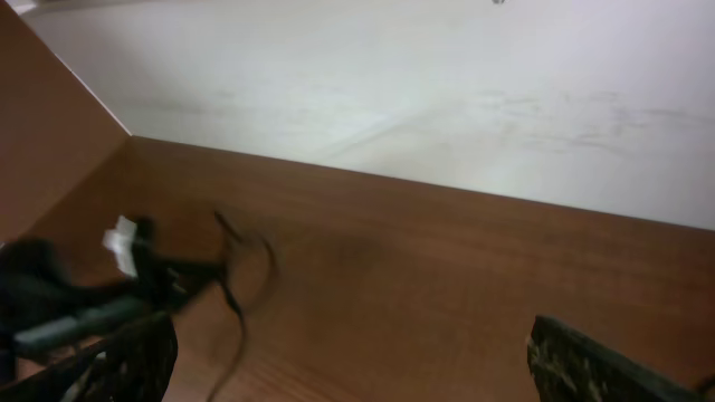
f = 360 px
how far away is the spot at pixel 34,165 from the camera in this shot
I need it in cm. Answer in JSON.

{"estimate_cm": 91.9}

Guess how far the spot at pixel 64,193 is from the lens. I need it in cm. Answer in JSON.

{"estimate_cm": 98.6}

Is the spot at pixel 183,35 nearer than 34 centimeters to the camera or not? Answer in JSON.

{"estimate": false}

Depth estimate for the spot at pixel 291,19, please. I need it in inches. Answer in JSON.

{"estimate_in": 21.3}

